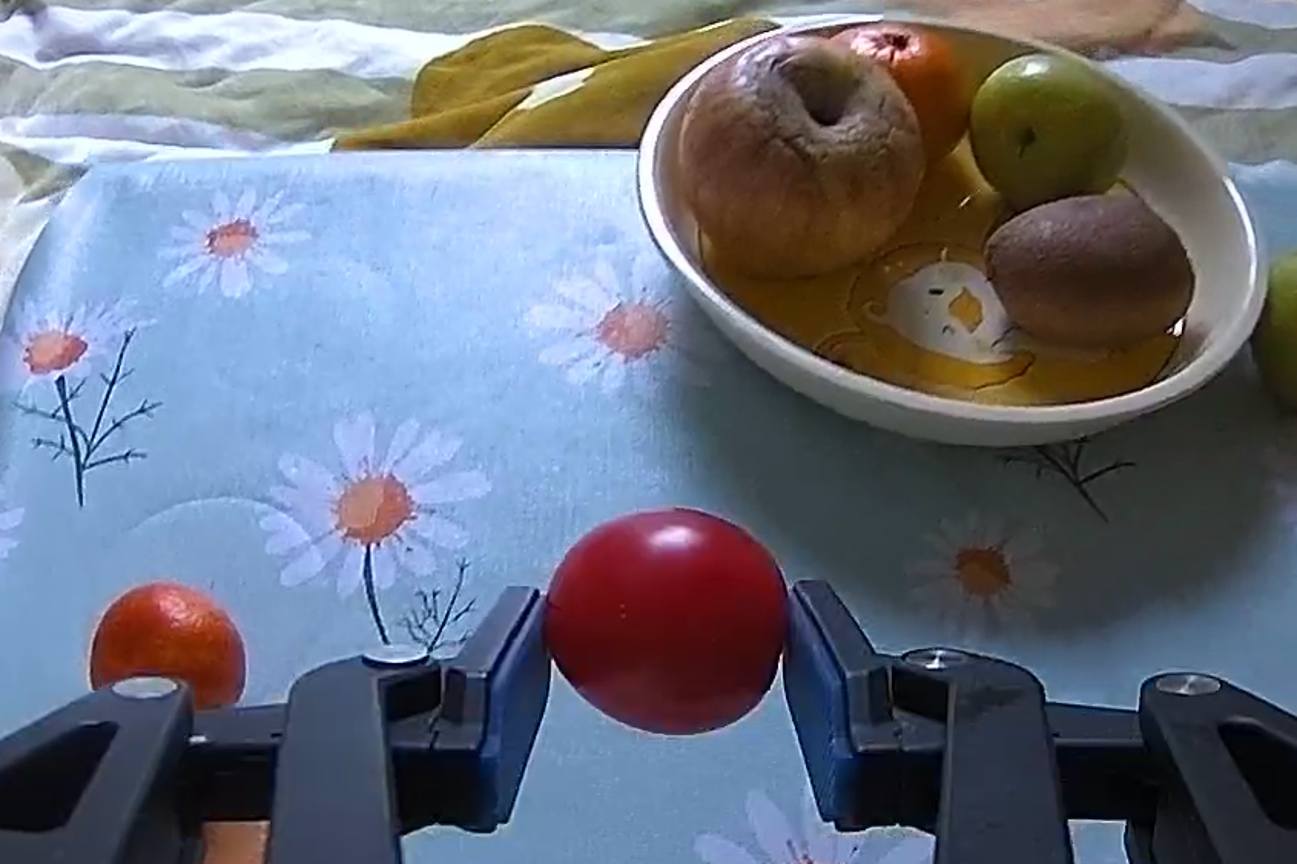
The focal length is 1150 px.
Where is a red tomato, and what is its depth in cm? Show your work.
Location: (668, 620)
Edges: (665, 510), (665, 735)
Size in the image = 735 - 510 = 225 px
Physical size ≈ 2.9 cm
Distance from the camera = focal length × physical size / size in the image = 1150 × 2.9 / 225 = 14.8 cm
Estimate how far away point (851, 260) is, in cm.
33.1
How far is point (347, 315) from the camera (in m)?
0.350
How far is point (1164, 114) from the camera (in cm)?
37.7
